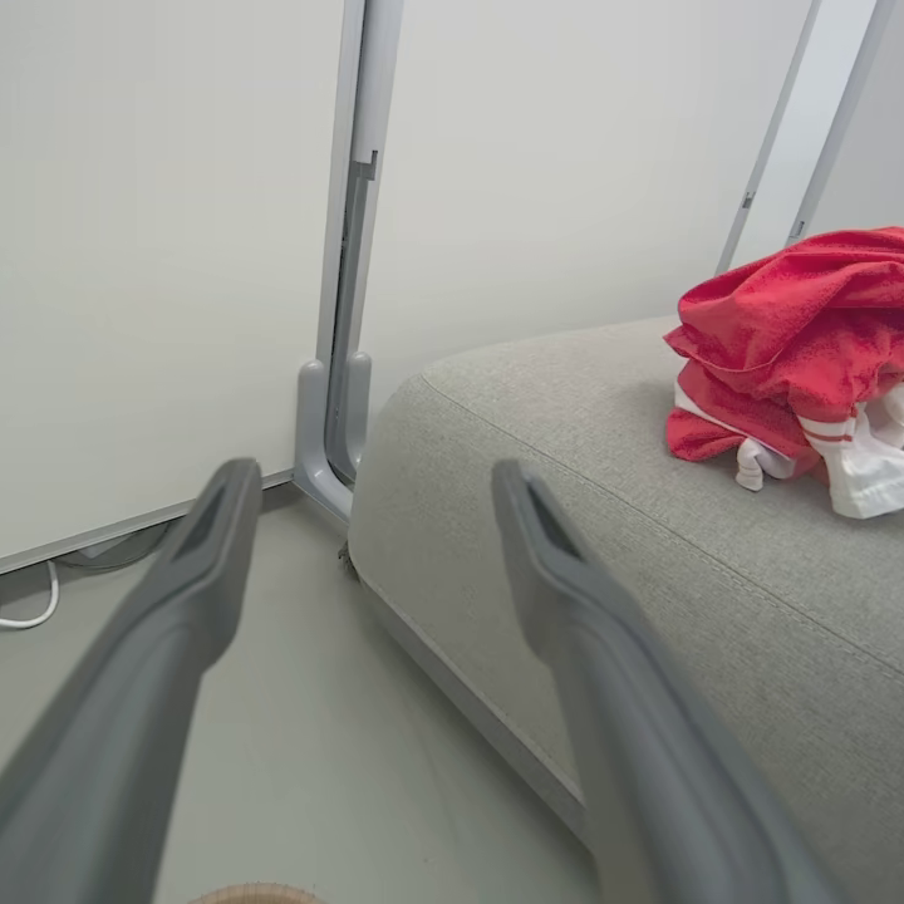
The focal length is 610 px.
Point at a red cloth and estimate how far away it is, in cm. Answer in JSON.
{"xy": [812, 324], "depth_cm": 38.0}
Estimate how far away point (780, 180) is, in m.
1.335
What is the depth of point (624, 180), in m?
1.067
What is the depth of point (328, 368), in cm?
83.1
